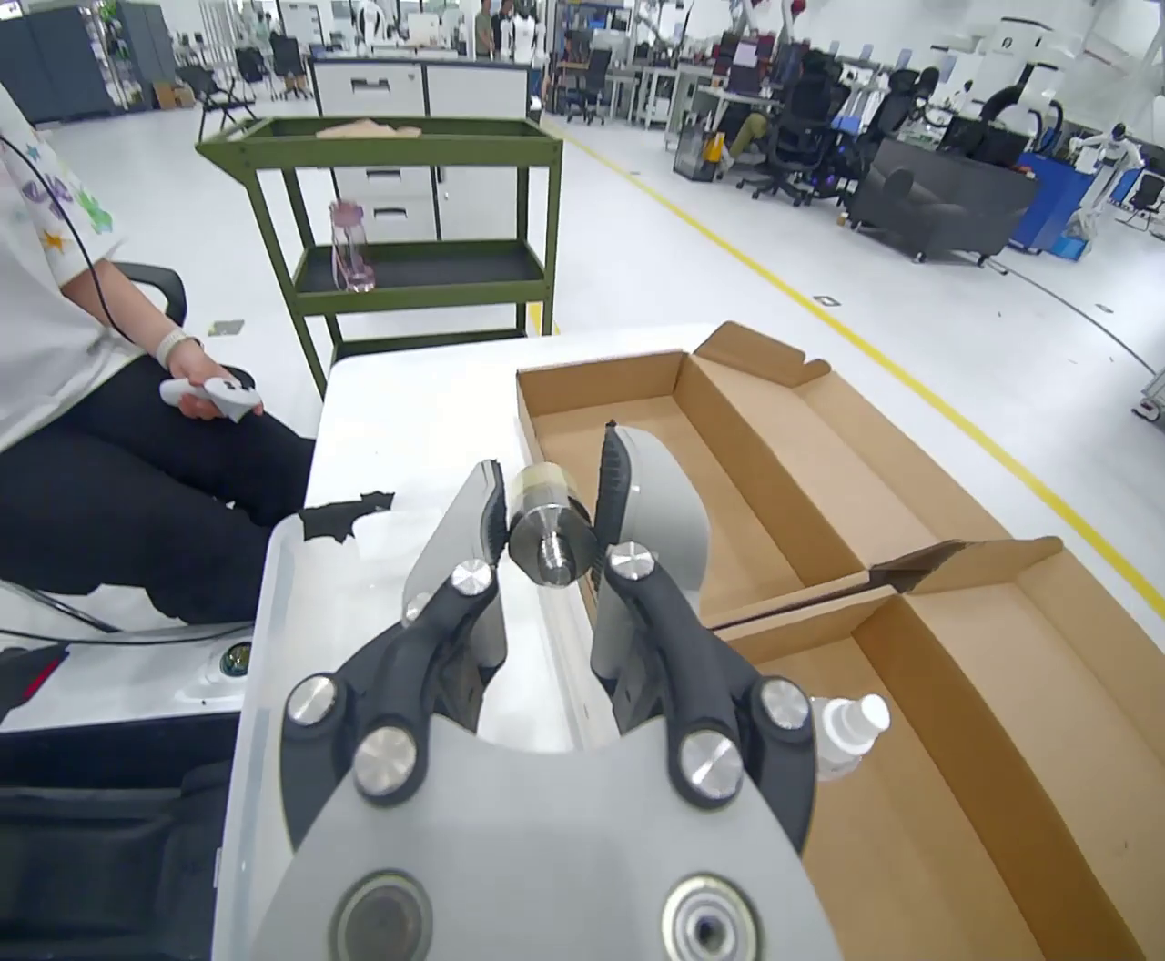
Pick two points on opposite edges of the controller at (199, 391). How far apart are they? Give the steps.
Physical size ~ 12.6 cm
Edges: (162, 382), (255, 406)
Size in the image = sqrt((255 - 162)**2 + (406 - 382)**2) = 96 px
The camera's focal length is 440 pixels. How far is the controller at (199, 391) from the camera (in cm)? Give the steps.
Depth = focal length * physical size / size in the image = 440 * 12.6 / 96 = 57.8 cm
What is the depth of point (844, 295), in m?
2.216
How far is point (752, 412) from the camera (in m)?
0.458
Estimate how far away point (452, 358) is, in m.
0.618
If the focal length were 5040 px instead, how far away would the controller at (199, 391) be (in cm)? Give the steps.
Depth = focal length * physical size / size in the image = 5040 * 12.6 / 96 = 661.5 cm
